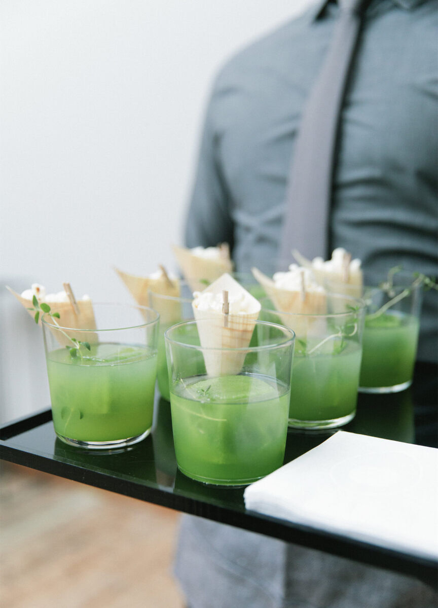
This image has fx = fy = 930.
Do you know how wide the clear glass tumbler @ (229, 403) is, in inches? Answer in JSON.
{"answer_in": 2.8}

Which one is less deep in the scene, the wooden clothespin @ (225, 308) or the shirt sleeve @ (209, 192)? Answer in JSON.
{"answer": "wooden clothespin"}

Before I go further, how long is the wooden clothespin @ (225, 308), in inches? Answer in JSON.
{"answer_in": 0.9}

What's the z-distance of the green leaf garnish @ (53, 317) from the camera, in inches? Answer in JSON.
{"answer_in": 25.1}

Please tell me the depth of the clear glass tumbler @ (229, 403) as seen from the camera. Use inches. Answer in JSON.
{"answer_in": 21.8}

